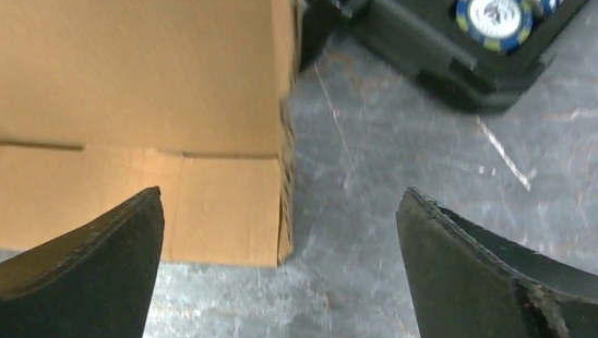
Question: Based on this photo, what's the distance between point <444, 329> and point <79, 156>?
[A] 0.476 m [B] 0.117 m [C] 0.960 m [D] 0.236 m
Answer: D

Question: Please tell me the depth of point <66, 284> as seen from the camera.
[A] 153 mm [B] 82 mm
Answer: B

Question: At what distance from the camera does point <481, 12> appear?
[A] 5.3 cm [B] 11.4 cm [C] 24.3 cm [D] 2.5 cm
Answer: C

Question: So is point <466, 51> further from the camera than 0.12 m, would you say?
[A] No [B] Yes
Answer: B

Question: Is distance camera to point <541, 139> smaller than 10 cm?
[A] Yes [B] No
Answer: B

